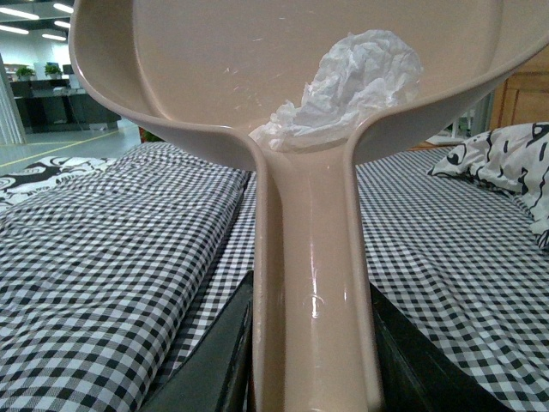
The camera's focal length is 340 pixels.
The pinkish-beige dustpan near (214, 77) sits 18.9 cm from the camera.
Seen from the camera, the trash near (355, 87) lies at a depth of 14.4 cm.
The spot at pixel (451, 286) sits 55.9 cm from the camera.
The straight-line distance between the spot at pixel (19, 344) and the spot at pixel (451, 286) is 59.9 cm.
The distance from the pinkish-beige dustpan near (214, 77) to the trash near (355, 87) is 8.5 cm.
